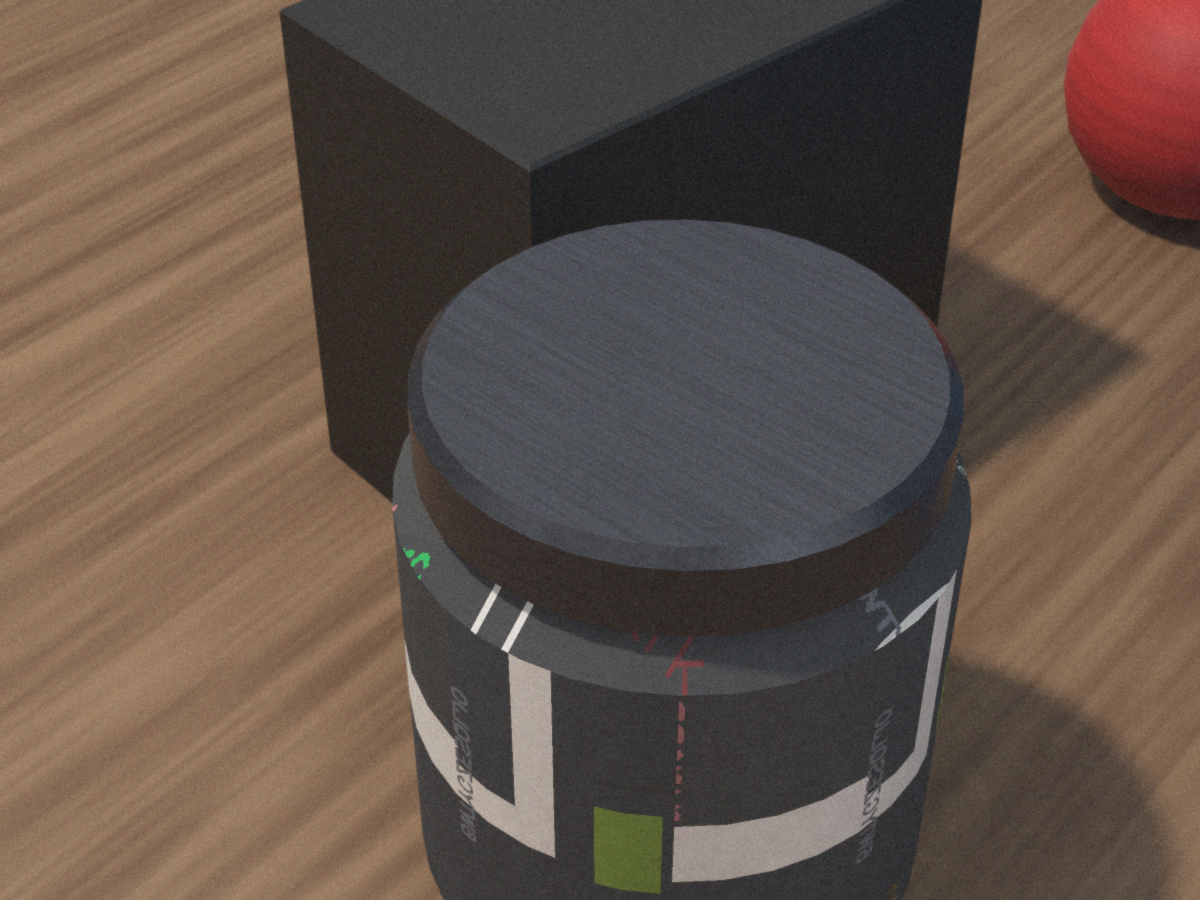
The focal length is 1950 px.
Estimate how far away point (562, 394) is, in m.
0.250
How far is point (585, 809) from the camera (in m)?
0.255
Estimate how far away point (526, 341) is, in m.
0.259
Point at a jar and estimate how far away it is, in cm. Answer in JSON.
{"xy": [678, 570], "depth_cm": 22.9}
